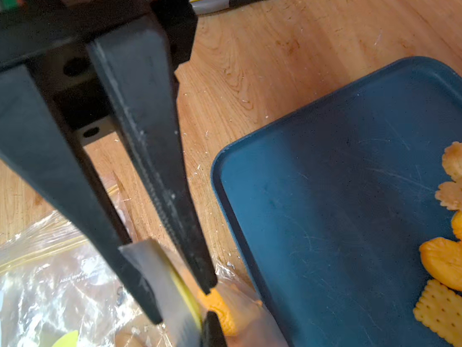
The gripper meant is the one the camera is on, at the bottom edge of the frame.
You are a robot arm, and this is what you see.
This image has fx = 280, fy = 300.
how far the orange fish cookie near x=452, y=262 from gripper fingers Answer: 23.0cm
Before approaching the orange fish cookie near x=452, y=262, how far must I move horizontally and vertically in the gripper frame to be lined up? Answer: right: 19.2cm, down: 7.0cm
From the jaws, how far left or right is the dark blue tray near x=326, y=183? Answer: right: 12.0cm
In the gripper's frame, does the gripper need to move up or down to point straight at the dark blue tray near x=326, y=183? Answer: down
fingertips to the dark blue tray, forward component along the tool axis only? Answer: 18.0cm
